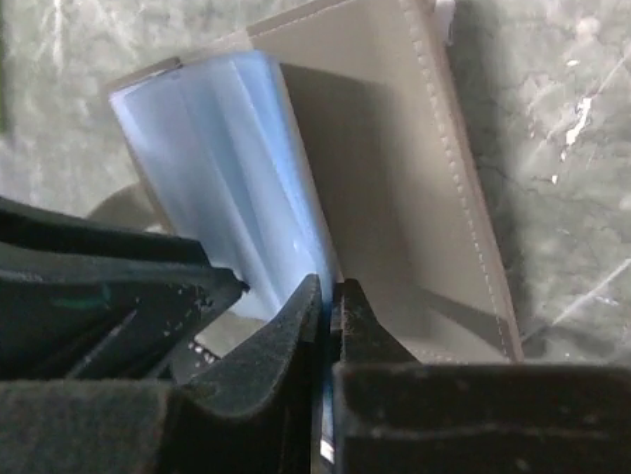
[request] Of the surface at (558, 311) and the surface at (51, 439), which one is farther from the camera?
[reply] the surface at (558, 311)
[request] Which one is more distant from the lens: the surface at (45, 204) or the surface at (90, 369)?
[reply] the surface at (45, 204)
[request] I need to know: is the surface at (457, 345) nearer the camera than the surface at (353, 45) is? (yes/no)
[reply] no
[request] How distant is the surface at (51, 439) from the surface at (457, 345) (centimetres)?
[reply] 13.1 cm
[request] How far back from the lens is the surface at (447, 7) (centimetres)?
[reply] 12.1 cm
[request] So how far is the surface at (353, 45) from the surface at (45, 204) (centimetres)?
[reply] 28.1 cm
